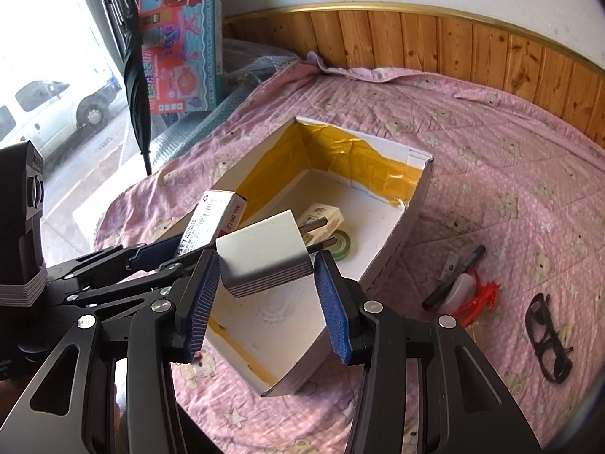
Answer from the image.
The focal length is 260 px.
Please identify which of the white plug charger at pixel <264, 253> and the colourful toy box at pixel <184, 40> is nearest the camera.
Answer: The white plug charger
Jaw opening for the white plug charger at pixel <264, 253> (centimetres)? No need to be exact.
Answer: 4 centimetres
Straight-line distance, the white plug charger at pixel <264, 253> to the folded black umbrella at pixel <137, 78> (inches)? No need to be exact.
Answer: 29 inches
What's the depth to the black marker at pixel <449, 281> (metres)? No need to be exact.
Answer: 0.25 metres
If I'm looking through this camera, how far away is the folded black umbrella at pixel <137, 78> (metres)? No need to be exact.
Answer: 0.65 metres
